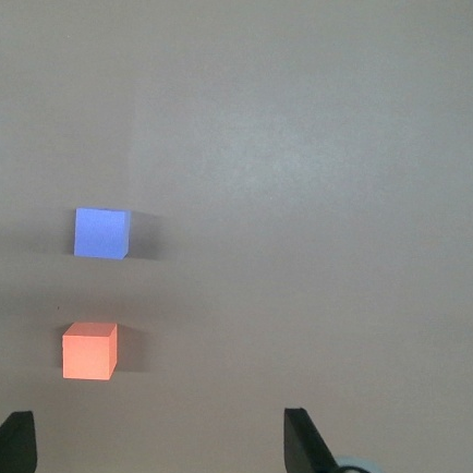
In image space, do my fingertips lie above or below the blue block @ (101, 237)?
Below.
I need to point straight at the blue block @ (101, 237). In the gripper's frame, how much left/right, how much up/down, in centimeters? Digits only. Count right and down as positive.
[-9.3, -5.0]
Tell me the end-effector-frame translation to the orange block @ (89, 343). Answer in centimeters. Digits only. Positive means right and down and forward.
[-11.5, 9.1, 38.4]
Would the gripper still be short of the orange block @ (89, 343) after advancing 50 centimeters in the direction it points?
Nope.
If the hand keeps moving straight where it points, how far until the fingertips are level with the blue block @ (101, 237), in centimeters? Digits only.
37.3
